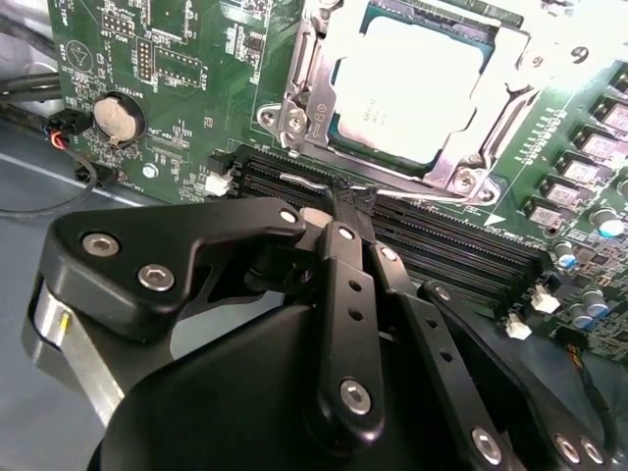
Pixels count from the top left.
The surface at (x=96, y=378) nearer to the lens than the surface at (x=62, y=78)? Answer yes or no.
Yes

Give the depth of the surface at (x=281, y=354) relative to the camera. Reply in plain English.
The camera is 7 centimeters from the surface at (x=281, y=354).

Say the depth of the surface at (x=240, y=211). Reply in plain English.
About 10 centimeters from the camera.

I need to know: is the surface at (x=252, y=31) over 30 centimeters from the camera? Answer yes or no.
No

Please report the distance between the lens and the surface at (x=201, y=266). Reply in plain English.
I'd estimate 9 centimeters.

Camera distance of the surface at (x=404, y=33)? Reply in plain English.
Roughly 12 centimeters from the viewpoint.

